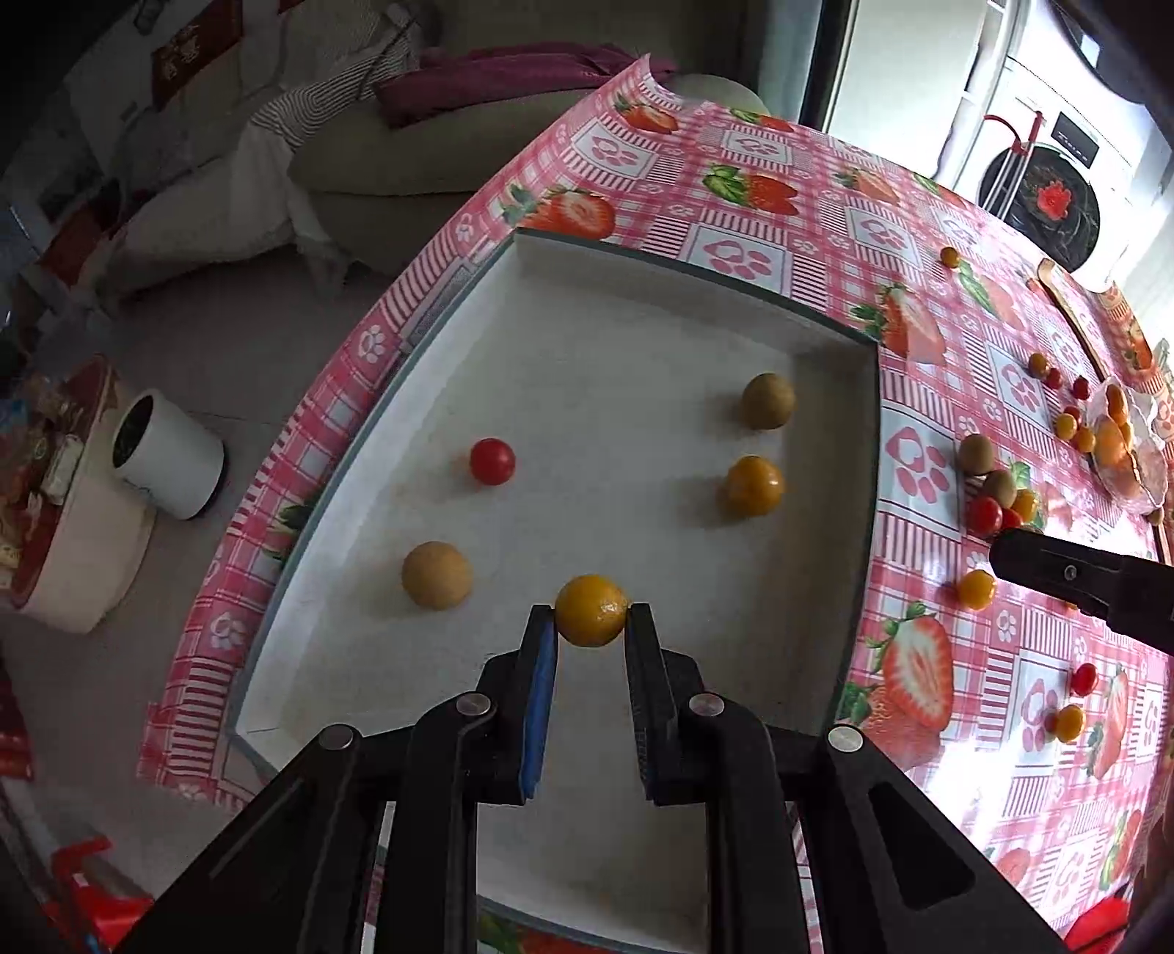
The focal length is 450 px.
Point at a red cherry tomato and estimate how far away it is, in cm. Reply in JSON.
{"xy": [492, 461], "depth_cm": 18.1}
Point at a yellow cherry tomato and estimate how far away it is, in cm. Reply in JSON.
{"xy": [591, 610], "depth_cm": 11.6}
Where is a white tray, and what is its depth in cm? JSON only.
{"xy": [661, 309], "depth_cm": 23.5}
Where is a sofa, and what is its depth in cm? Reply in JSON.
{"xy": [412, 169], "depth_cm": 63.5}
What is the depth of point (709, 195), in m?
0.299
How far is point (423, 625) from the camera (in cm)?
17.2
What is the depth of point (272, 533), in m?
0.164
